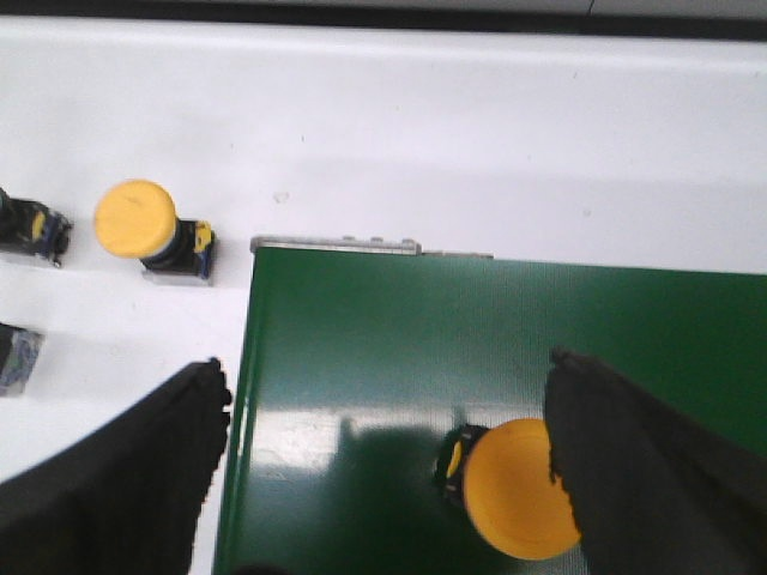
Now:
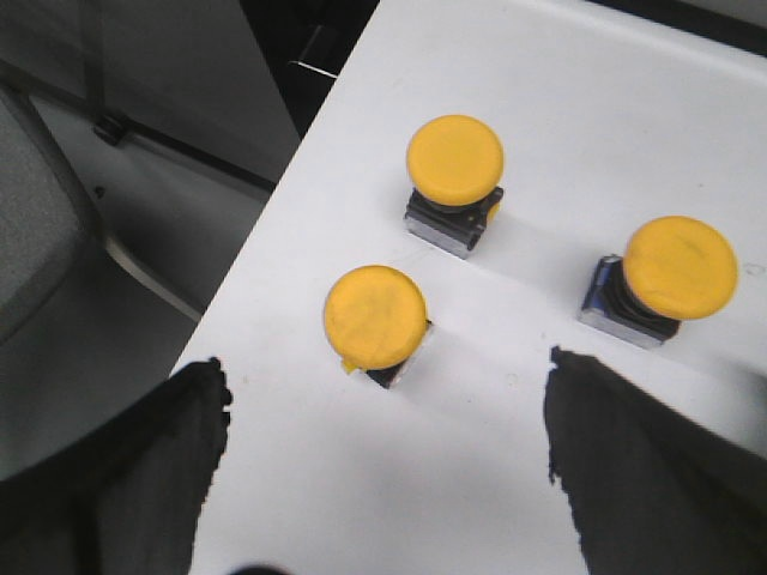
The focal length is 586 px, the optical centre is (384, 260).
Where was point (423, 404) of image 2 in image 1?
[49, 397]
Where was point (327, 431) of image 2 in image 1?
out of view
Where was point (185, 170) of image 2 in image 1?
out of view
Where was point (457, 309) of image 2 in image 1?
[62, 311]
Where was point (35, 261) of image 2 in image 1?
out of view
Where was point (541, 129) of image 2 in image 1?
[100, 143]
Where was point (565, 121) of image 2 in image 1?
[118, 130]
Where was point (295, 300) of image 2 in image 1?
out of view
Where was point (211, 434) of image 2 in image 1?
on the gripper
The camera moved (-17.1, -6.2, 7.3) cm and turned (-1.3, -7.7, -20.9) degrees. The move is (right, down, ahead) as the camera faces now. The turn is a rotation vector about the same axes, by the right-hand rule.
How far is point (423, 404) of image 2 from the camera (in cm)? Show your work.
In image 1: (49, 397)
Lens distortion: small
With the camera's turn undone = (49, 397) rotated by (1.3, 7.7, 20.9) degrees = (124, 269)
Parallax in x = 124 − 423 = -299 px
Pixels from centre = 124 − 384 = -260 px
Depth = (focal length × move right − pixels from centre × move ahead) / parallax = (586 × (-17.1) − (-260) × 7.3) / (-299) = (-10020.6 − (-1898)) / (-299) = -8122.6 / (-299) = 27.2 cm
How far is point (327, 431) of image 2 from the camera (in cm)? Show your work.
In image 1: out of view, so can't triangulate
Estimated depth ≈ 27.4 cm
